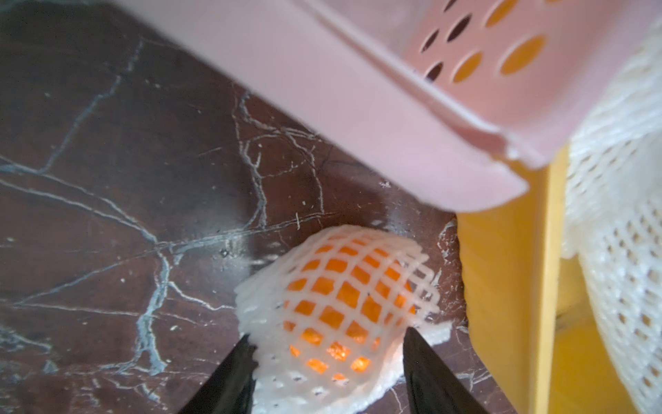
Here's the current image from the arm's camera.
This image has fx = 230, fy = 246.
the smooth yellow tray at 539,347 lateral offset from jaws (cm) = right: 8.1
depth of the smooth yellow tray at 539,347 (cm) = 8.9
